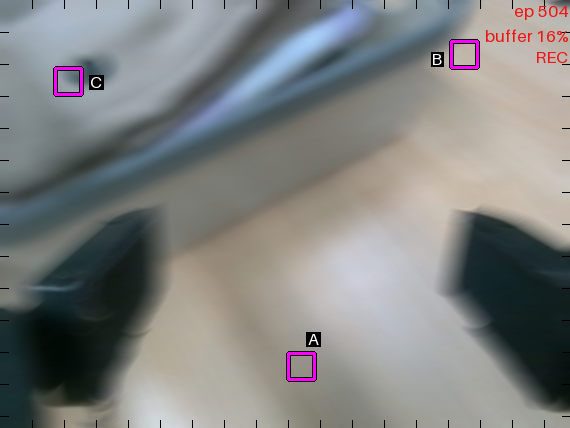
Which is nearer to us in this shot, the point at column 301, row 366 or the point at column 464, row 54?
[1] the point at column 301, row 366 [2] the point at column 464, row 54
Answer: 1
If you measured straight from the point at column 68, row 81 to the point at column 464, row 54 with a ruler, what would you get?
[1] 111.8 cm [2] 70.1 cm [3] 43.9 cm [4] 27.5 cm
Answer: 4
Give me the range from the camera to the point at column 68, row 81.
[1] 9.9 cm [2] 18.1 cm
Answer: 2
